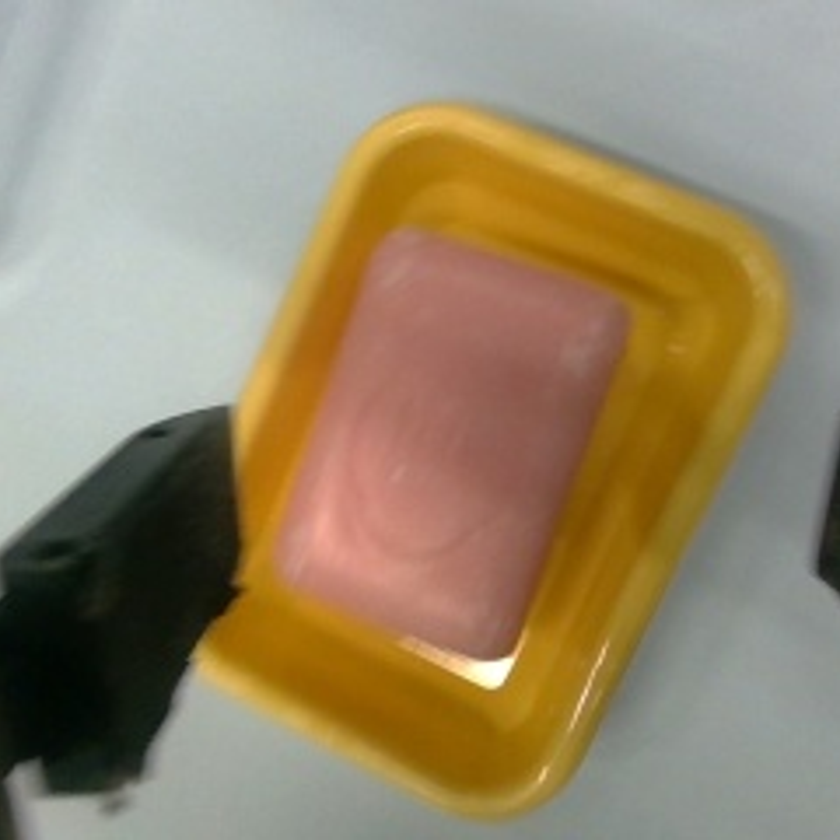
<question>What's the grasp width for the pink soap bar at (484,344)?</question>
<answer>5.0 cm</answer>
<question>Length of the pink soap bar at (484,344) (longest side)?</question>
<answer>7.4 cm</answer>
